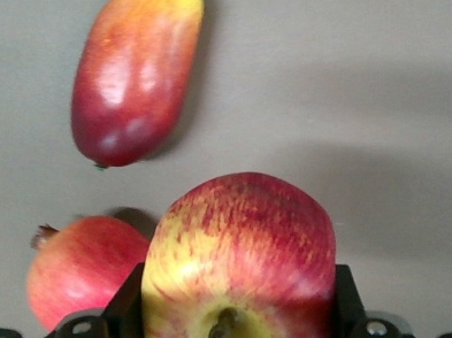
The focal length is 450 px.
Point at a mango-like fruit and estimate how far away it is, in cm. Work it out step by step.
Location: (133, 71)
Opposite edges: (81, 57), (188, 85)
Apparent size = √((188 - 81)² + (85 - 57)²) = 111 px
True size ≈ 6.2 cm
Distance = focal length × true size / apparent size = 450 × 6.2 / 111 = 25.1 cm
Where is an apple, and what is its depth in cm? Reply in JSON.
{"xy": [238, 293], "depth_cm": 12.2}
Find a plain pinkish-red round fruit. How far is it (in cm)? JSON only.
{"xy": [79, 270], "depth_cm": 25.2}
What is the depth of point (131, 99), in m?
0.250
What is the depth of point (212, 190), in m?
0.139
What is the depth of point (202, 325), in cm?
12.6
